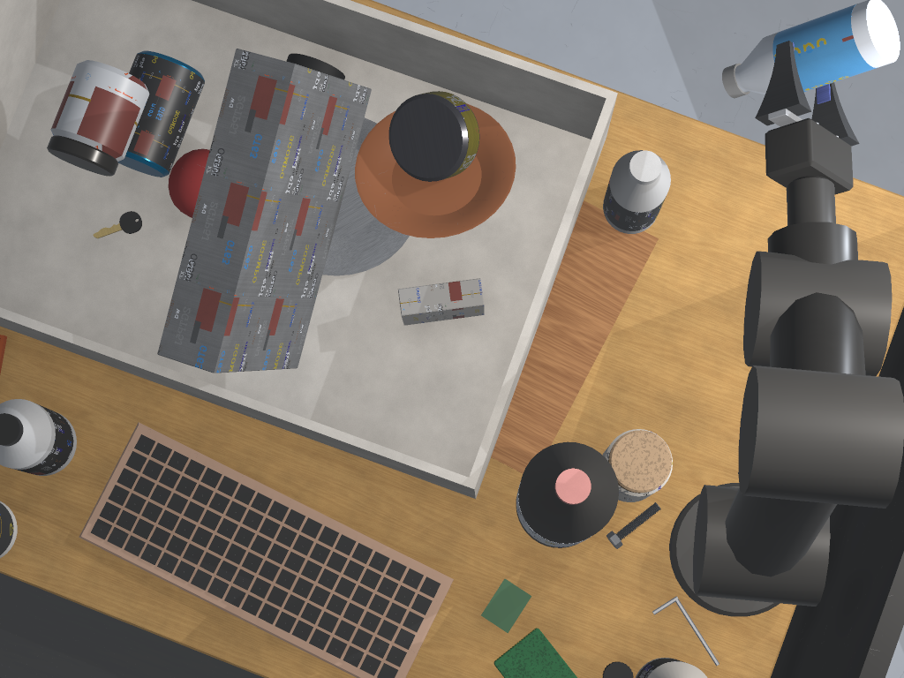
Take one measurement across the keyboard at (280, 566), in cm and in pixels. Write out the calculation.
Actual span: about 35.7 cm
Edges: (108, 480), (424, 638)
Apparent span = sqrt((424 - 108)^2 + (638 - 480)^2) = 353 px
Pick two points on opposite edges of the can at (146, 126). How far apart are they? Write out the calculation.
Actual span: about 11.7 cm
Edges: (131, 167), (174, 58)
Apparent span = sqrt((174 - 131)^2 + (167 - 58)^2) = 117 px
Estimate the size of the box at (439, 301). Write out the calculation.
Actual span: about 8.2 cm
Edges: (400, 307), (482, 296)
Apparent span = sqrt((482 - 400)^2 + (307 - 296)^2) = 83 px
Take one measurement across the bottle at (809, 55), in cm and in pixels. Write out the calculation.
Actual span: about 5.8 cm
Edges: (799, 24), (820, 85)
Apparent span = sqrt((820 - 799)^2 + (85 - 24)^2) = 65 px
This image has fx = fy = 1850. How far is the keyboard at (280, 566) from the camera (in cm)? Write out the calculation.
Distance = focal length * actual span / apparent span = 1850 * 35.7 / 353 = 187.1 cm
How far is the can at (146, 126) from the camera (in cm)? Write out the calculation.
Distance = focal length * actual span / apparent span = 1850 * 11.7 / 117 = 185.0 cm
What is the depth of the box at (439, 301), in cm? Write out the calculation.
Distance = focal length * actual span / apparent span = 1850 * 8.2 / 83 = 182.8 cm
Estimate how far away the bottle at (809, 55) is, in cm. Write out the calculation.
Distance = focal length * actual span / apparent span = 1850 * 5.8 / 65 = 165.1 cm
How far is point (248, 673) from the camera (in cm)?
251.3
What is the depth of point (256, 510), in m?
1.861
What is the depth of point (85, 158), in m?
1.765
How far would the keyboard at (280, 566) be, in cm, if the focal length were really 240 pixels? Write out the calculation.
Distance = focal length * actual span / apparent span = 240 * 35.7 / 353 = 24.3 cm
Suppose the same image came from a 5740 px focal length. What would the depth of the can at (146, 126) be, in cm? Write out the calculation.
Distance = focal length * actual span / apparent span = 5740 * 11.7 / 117 = 574.0 cm
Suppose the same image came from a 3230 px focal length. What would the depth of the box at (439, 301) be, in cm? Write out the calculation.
Distance = focal length * actual span / apparent span = 3230 * 8.2 / 83 = 319.1 cm
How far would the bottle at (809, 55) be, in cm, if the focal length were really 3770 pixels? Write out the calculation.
Distance = focal length * actual span / apparent span = 3770 * 5.8 / 65 = 336.4 cm
